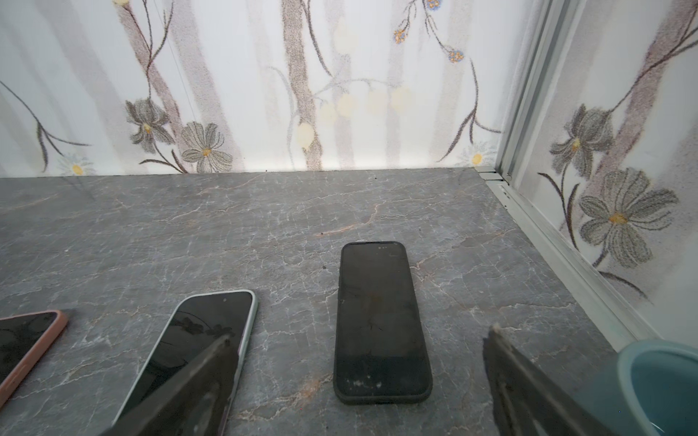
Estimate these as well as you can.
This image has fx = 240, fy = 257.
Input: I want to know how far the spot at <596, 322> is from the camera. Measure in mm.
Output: 221 mm.
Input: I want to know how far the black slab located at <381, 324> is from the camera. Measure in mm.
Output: 216 mm.
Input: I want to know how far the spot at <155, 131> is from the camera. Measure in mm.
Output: 482 mm.
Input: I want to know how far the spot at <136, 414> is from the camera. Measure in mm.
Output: 60 mm.
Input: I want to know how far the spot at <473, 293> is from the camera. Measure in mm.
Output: 248 mm.
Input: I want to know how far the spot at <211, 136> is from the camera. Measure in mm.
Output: 485 mm.
